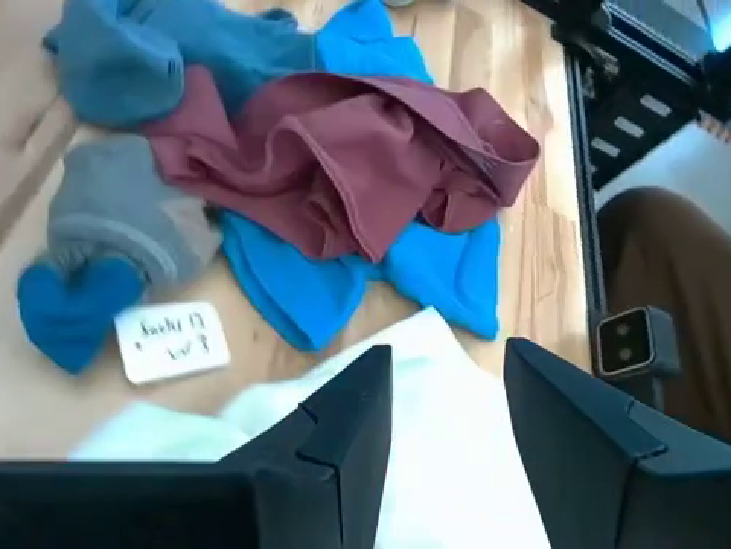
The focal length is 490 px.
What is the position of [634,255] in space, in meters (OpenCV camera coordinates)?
(0.379, -0.027, 0.668)

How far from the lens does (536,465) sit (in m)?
0.085

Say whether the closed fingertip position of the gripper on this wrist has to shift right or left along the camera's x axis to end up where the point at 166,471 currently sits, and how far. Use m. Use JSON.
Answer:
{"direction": "left", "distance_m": 0.032}

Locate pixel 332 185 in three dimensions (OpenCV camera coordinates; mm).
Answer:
(-18, -49, 275)

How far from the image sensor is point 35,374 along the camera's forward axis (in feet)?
0.757

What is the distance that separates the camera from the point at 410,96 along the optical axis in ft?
0.988

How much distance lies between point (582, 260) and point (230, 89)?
298 millimetres

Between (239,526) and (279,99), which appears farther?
(279,99)

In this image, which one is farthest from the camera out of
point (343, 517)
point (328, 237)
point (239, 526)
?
point (328, 237)

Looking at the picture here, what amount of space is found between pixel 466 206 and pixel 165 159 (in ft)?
0.643

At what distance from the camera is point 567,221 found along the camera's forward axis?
416mm

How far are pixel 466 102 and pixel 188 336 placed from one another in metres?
0.250

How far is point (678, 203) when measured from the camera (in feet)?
2.217

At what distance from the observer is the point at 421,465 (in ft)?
0.934

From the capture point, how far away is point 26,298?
21.1cm

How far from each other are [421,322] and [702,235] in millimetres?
559

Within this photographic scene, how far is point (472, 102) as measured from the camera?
360mm

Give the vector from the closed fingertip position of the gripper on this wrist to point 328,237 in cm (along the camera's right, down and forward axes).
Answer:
(-3.9, -4.1, 17.6)

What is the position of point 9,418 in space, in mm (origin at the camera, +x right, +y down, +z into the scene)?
(-152, 62, 221)

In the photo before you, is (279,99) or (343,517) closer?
(343,517)

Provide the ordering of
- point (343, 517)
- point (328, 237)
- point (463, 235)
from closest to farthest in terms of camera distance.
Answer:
1. point (343, 517)
2. point (328, 237)
3. point (463, 235)

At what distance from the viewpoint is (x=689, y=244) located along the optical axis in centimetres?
64.6

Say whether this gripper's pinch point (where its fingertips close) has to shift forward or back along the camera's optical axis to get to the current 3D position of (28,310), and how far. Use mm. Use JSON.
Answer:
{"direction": "forward", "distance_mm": 100}

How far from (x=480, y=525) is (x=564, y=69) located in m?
0.479

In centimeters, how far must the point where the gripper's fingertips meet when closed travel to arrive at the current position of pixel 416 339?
20.3

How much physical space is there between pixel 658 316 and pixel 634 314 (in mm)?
15
